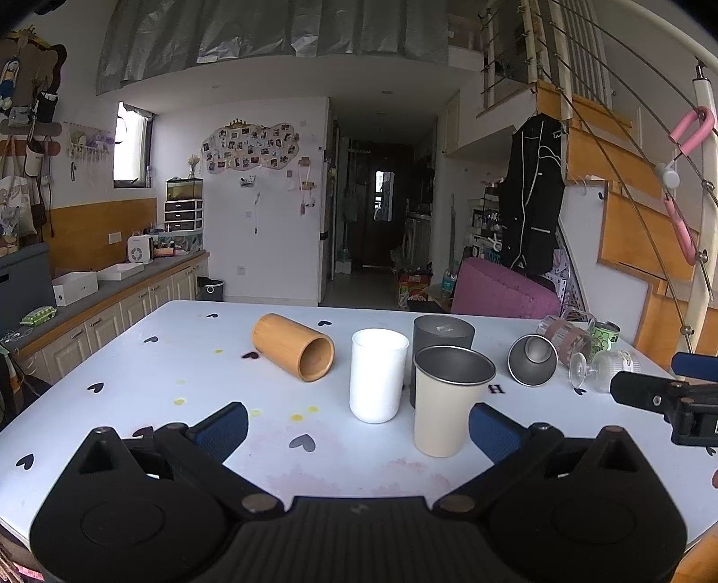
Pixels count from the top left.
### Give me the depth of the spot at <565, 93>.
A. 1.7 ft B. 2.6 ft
B.

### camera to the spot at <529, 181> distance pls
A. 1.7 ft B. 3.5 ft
B.

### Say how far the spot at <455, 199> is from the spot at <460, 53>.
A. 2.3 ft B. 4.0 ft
B.

